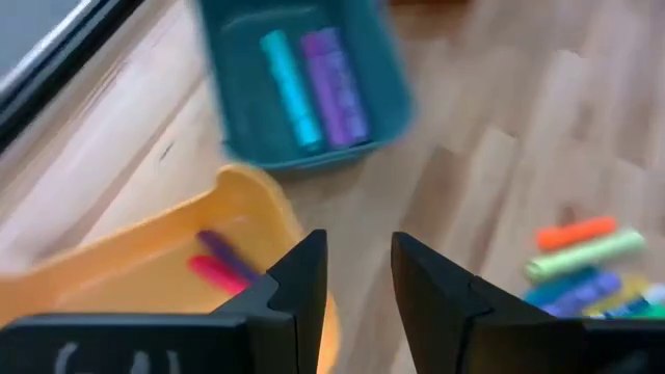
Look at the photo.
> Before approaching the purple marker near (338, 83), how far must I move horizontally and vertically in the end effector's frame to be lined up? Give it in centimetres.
Go 0.8 cm to the left and 4.1 cm up.
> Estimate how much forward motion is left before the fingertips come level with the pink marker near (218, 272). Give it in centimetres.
Roughly 12.6 cm ahead of the tips.
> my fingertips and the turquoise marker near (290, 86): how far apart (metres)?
roughly 0.229 m
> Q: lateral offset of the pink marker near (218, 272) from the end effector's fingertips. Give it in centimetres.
Close to 10.0 cm to the left.
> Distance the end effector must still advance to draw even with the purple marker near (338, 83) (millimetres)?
Close to 233 mm.
